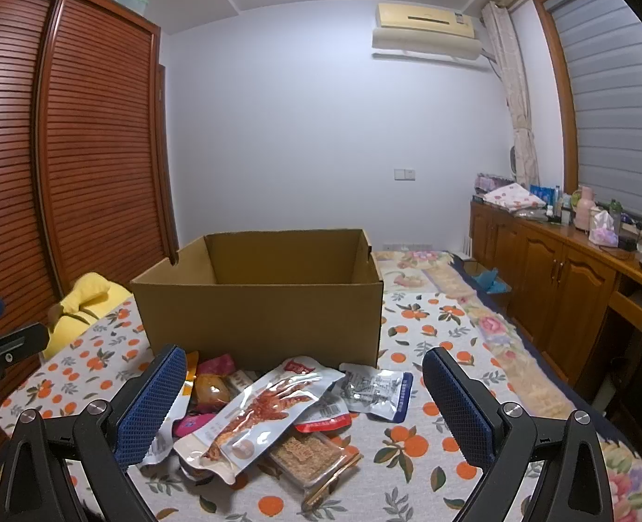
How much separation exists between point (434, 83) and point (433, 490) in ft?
7.954

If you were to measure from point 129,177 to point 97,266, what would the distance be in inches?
16.92

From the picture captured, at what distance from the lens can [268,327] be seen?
30.6 centimetres

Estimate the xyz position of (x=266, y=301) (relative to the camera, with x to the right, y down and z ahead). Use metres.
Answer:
(-0.057, 0.042, 0.293)

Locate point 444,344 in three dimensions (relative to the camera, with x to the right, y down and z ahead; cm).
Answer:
(17.4, 11.6, 36.3)

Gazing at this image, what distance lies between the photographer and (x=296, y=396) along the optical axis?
243mm

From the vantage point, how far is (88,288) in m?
0.605

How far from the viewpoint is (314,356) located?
1.049ft

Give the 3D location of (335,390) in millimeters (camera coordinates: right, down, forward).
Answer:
(17, 137, 281)

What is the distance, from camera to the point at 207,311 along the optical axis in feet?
0.992

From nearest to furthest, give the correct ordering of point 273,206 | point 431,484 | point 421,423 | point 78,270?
point 431,484 → point 421,423 → point 78,270 → point 273,206

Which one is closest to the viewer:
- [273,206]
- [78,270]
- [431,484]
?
[431,484]

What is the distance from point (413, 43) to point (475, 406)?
2353mm

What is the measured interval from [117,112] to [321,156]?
1.484 m

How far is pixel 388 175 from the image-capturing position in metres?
2.092

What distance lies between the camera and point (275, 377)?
27.5 cm

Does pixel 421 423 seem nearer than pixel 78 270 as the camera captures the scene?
Yes

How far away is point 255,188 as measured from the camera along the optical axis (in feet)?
7.087

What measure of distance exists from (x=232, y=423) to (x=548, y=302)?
62.30 inches

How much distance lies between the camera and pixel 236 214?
2.237 metres

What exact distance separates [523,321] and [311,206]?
172.4cm

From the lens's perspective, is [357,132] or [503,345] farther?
[357,132]
